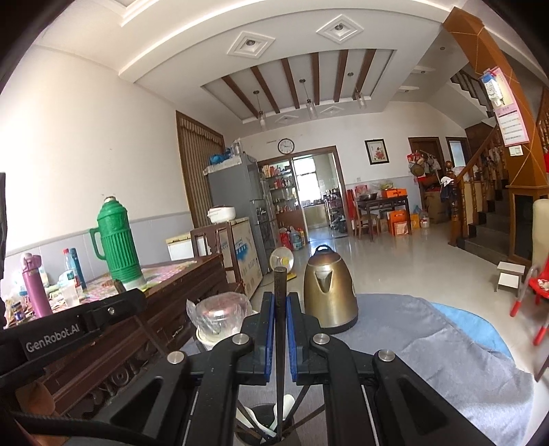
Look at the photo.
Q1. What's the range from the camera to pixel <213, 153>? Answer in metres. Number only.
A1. 3.29

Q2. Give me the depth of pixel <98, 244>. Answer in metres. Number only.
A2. 1.11

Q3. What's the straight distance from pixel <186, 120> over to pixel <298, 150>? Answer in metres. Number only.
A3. 2.56

